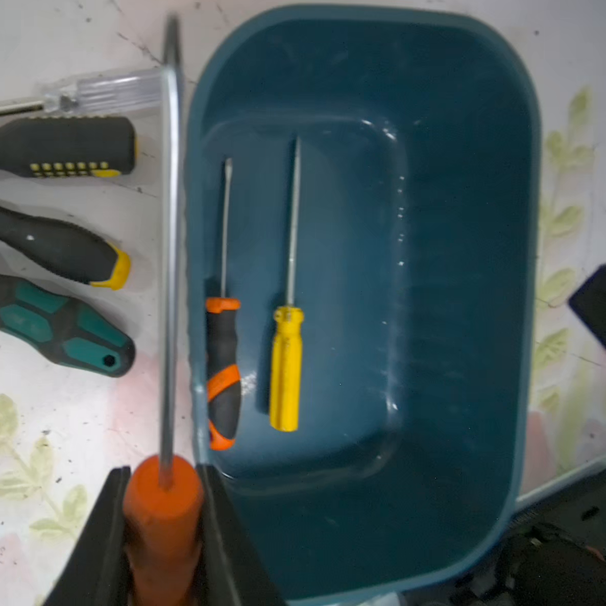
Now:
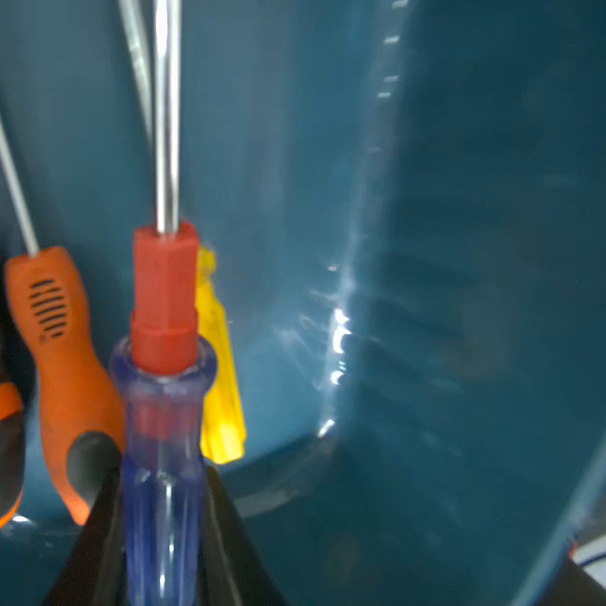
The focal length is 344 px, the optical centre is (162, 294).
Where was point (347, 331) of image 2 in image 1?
[395, 360]
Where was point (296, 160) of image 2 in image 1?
[362, 271]
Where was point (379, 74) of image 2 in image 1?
[395, 237]
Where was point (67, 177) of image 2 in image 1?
[267, 274]
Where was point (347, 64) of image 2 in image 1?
[380, 234]
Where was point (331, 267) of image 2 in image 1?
[382, 322]
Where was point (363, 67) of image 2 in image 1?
[387, 235]
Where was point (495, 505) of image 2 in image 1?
[488, 439]
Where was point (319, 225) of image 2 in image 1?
[375, 301]
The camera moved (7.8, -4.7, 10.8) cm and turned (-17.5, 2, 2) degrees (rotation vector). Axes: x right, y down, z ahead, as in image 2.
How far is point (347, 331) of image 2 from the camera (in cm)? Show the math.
Match in image 1: (395, 360)
Lens distortion: small
Corrected for the turn = (395, 360) rotated by (17.5, -2, -2) degrees = (376, 246)
Shift in y = 246 − 331 = -85 px
Pixels from centre = 246 − 294 = -48 px
Depth = (focal length × move down − pixels from centre × move ahead) / shift = (344 × (-4.7) − (-48) × 10.8) / (-85) = (-1616.8 − (-518.4)) / (-85) = -1098.4 / (-85) = 12.9 cm
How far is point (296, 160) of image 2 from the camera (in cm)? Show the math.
Match in image 1: (362, 271)
Lens distortion: small, but non-square pixels can throw off triangulation
Estimated depth ≈ 9.6 cm
